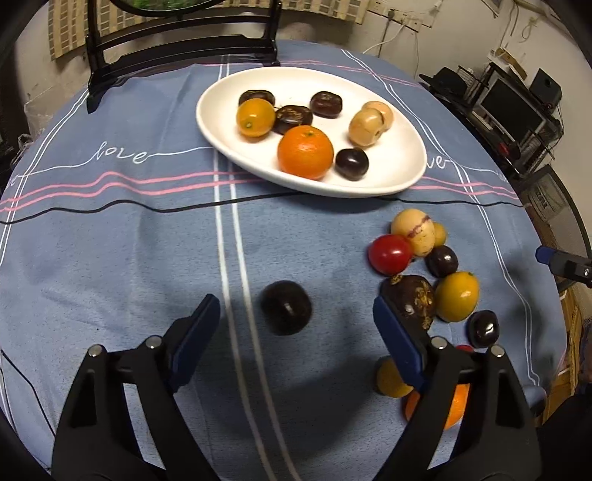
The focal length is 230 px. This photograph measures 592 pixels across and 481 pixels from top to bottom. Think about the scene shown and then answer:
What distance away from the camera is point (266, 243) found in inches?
6.42

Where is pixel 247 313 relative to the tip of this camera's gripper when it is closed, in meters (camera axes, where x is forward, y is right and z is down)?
(0.005, -0.030, 0.015)

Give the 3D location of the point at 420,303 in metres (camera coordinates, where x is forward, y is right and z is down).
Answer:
(0.133, 0.085, 0.047)

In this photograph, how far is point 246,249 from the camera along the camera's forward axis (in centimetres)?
15.8

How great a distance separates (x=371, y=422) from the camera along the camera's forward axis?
0.104 meters

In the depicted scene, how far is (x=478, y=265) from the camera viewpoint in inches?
7.37

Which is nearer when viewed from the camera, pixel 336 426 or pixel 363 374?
pixel 336 426

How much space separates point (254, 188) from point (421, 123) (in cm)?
31.3

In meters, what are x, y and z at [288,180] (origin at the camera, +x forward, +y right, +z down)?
(0.150, -0.005, -0.036)

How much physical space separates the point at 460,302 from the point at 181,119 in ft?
1.079

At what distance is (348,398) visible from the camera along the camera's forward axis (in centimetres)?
11.4

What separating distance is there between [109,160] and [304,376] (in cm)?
25.5

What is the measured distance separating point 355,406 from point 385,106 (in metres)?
0.321

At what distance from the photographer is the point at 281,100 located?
262 mm

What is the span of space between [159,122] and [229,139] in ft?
0.345

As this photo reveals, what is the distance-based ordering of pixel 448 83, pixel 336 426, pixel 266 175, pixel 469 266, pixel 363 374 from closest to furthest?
pixel 336 426 → pixel 363 374 → pixel 266 175 → pixel 469 266 → pixel 448 83

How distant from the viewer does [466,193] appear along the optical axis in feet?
0.793

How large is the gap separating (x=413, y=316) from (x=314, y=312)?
2.63 inches

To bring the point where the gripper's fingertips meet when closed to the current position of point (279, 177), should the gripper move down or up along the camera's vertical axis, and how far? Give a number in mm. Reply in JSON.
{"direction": "up", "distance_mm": 73}

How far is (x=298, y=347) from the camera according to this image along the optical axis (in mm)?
129

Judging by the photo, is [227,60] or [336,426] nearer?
[336,426]

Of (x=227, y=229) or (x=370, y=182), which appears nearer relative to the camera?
(x=227, y=229)

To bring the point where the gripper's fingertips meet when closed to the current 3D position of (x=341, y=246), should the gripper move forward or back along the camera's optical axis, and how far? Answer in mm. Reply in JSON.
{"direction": "forward", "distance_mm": 42}

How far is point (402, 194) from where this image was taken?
216mm

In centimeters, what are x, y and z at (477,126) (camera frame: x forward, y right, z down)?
(72.7, 86.1, -51.2)

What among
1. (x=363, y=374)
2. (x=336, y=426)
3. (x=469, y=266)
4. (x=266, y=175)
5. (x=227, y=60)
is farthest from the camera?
(x=227, y=60)

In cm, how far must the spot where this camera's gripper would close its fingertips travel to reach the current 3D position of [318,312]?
2.6
